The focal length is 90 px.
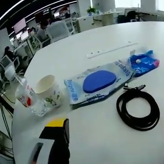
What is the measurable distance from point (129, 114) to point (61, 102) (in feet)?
0.65

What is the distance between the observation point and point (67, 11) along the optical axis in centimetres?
475.5

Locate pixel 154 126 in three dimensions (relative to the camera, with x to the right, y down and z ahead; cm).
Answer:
(15.2, 10.5, 14.8)

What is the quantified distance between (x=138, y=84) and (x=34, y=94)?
30.8cm

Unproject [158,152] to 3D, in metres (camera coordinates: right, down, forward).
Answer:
(0.138, 0.153, 0.105)

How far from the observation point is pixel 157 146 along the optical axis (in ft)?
0.38

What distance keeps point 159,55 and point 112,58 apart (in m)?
0.23

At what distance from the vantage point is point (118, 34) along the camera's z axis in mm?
585

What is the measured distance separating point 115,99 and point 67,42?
2.198ft

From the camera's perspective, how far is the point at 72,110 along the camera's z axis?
263 mm

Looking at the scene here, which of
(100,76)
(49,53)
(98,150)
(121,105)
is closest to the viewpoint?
(98,150)

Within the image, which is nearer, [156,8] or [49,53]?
[49,53]

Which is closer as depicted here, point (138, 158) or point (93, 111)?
point (138, 158)

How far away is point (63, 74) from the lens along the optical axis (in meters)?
0.41

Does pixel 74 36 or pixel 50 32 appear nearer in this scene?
pixel 74 36

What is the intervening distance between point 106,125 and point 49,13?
10.923ft

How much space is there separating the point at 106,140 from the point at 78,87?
17.6 centimetres

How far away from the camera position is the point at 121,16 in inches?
78.64

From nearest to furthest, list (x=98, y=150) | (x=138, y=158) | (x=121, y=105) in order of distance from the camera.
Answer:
1. (x=138, y=158)
2. (x=98, y=150)
3. (x=121, y=105)

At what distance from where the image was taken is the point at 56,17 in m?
4.84

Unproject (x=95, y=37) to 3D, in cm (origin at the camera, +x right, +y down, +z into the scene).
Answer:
(8.7, -33.4, 64.9)

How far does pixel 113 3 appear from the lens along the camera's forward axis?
3.13 meters

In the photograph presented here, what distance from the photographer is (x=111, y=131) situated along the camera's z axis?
186 millimetres
